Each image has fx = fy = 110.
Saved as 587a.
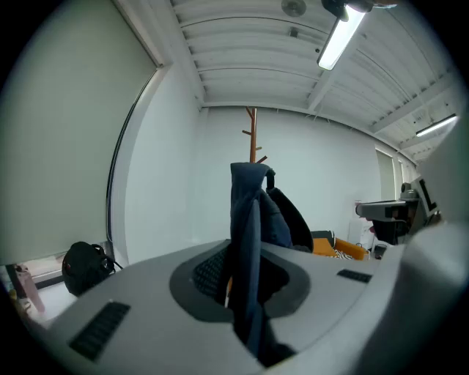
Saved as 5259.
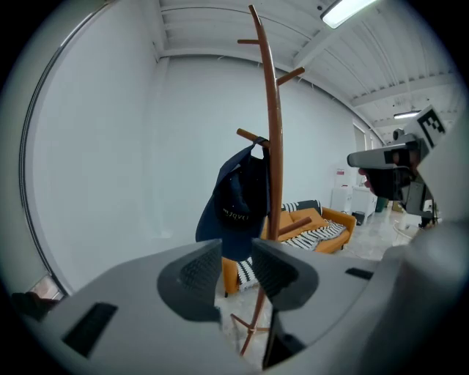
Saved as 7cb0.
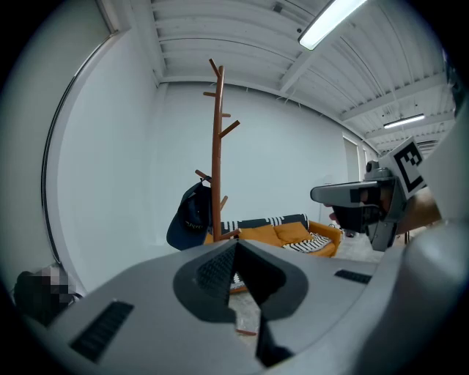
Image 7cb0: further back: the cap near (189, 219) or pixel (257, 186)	pixel (257, 186)
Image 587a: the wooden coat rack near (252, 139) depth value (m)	0.58
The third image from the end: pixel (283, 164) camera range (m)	1.46
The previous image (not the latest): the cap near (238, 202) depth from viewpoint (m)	0.24
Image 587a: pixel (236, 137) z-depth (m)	1.51
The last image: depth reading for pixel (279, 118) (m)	1.43
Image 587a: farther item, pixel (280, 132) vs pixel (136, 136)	pixel (280, 132)
